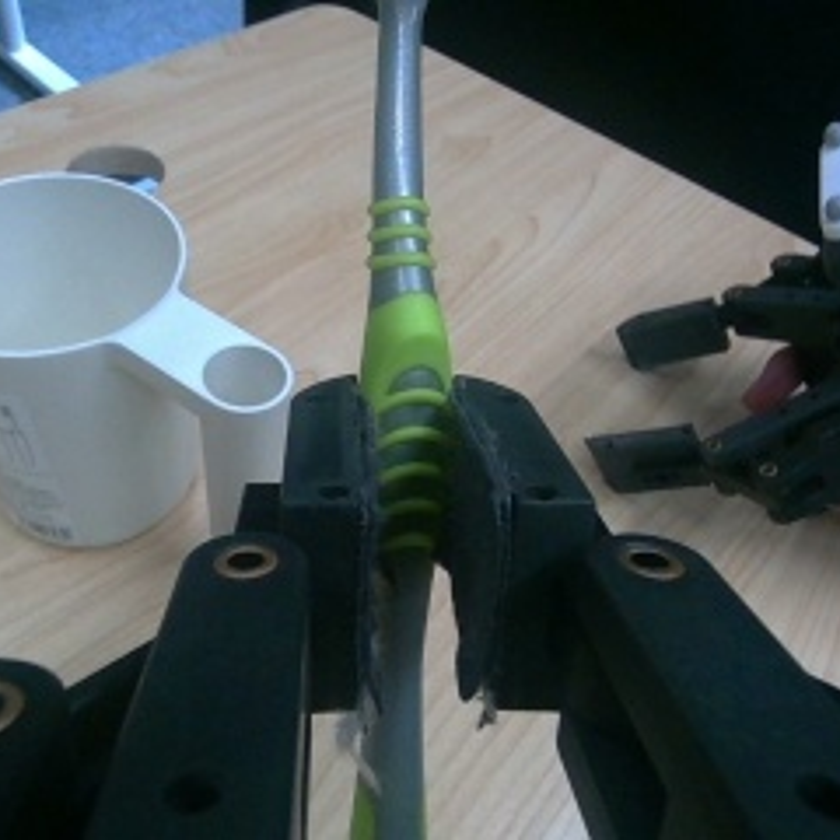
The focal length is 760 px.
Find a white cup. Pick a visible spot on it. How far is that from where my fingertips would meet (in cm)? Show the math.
Where the fingertips would meet: at (397, 471), depth ≈ 11.4 cm
White cup: at (82, 358), depth ≈ 18.4 cm
Forward = object depth − fingertip depth = 18.4 − 11.4 = 7.0 cm
Right of the fingertips ≈ -7.0 cm
Down from the fingertips ≈ -2.2 cm
Distance = √(forward² + right² + down²) = √(7.0² + (-7.0)² + (-2.2)²) = 10.1 cm
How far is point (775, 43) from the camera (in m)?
1.036
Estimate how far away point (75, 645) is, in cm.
23.5
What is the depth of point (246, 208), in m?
0.385
